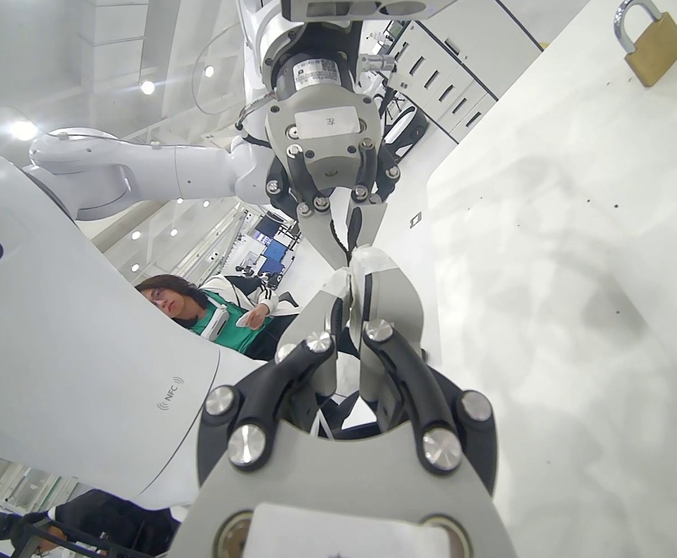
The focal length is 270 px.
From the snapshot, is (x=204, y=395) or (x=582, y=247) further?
(x=204, y=395)

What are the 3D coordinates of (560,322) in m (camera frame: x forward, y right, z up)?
(0.174, 0.148, -0.029)

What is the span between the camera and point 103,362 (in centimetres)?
28.0

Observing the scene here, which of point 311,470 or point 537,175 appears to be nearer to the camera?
point 311,470

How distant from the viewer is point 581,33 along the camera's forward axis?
28.9 centimetres

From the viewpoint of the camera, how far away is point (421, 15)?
0.313 feet

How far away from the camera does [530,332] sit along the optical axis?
191 mm

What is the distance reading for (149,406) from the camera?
296mm

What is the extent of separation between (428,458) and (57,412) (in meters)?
0.37

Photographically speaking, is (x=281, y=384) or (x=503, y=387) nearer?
(x=281, y=384)

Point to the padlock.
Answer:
[645, 43]

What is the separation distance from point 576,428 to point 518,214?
191mm

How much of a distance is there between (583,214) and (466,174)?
221 mm

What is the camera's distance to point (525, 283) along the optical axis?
0.21m

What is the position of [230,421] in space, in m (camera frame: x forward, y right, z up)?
(0.069, -0.028, -0.037)

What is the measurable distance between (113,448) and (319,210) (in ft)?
1.14

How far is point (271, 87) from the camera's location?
0.18 m

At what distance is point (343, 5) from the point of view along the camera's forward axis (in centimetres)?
8.8
